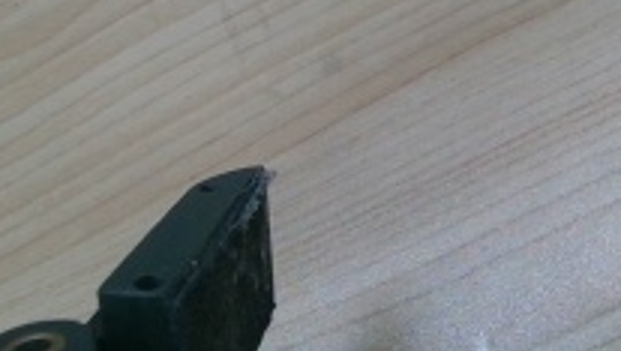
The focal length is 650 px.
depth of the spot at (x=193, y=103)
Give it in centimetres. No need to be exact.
Roughly 17 cm
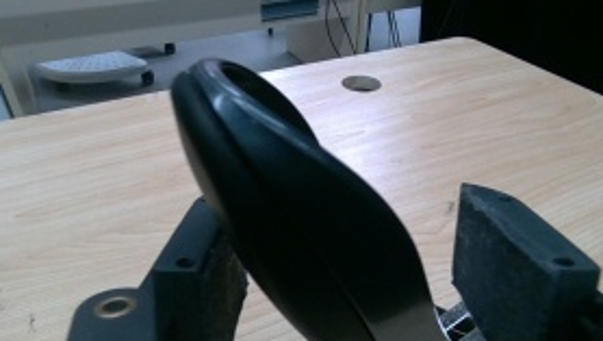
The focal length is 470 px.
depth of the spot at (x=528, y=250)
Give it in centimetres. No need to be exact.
Roughly 8 cm
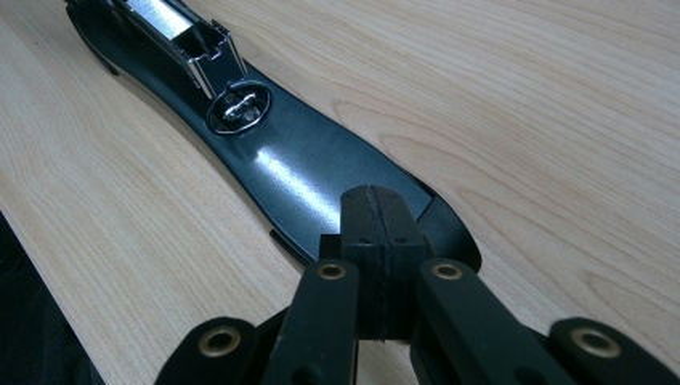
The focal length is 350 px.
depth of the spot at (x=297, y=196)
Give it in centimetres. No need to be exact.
Roughly 12 cm
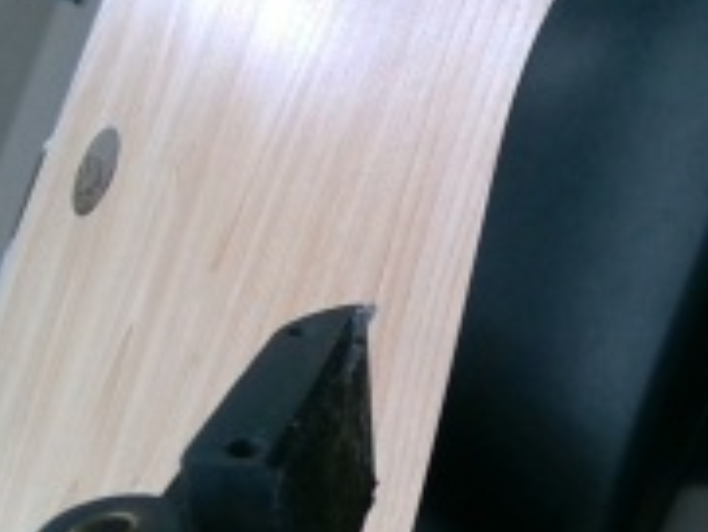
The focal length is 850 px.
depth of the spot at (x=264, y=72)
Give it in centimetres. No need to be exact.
Roughly 37 cm
